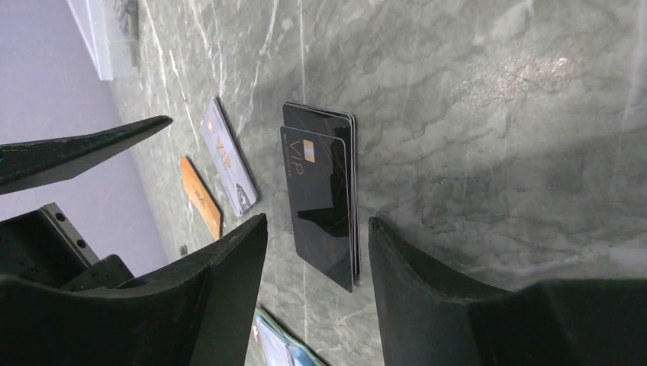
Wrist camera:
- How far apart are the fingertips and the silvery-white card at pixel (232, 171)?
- about 135 mm
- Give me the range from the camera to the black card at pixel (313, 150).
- about 172 mm
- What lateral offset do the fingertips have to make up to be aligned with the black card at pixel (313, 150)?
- 3 mm to the left
